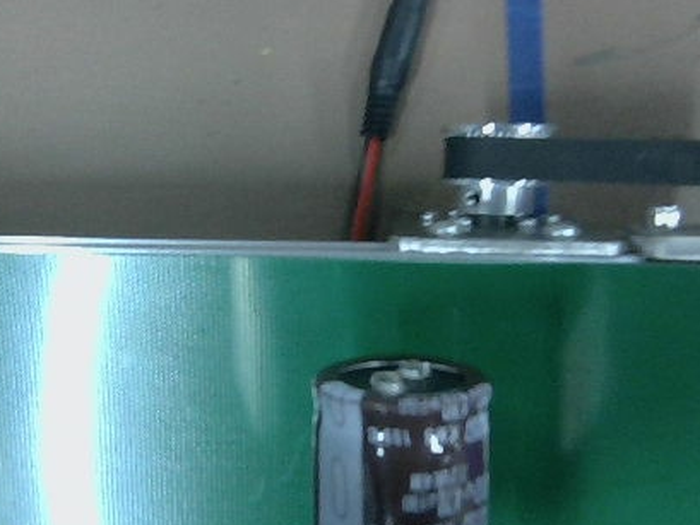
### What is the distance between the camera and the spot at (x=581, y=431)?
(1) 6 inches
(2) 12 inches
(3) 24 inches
(1)

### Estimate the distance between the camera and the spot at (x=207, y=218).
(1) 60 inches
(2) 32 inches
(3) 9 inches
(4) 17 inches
(3)

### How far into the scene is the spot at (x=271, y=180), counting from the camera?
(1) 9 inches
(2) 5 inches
(1)

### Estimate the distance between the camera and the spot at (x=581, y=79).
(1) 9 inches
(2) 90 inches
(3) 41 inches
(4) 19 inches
(1)

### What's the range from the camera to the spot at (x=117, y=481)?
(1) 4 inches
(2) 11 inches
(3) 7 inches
(3)

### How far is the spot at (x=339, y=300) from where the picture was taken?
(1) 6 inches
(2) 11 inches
(1)

